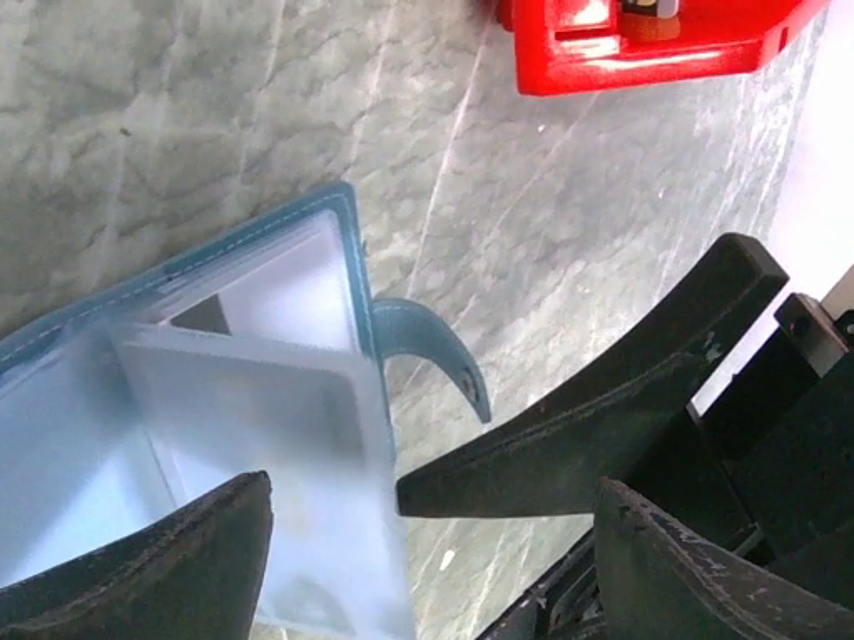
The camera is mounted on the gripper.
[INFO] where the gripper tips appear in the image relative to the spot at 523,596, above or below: Above
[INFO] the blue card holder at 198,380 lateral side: Left
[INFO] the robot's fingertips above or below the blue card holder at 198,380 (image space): Below
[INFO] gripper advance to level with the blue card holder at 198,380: 1.9 cm
